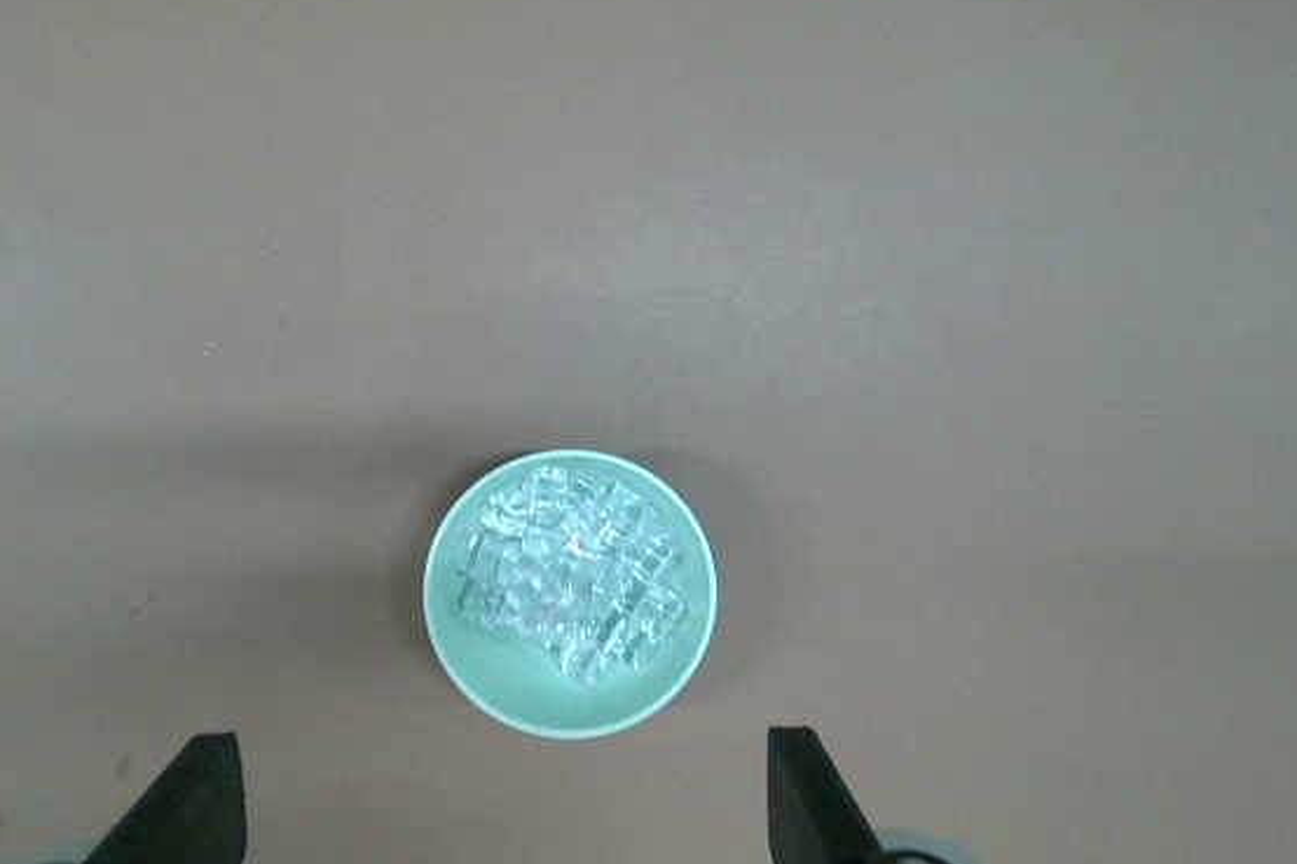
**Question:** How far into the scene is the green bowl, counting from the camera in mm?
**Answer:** About 439 mm.

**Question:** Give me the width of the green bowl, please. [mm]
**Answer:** About 135 mm.

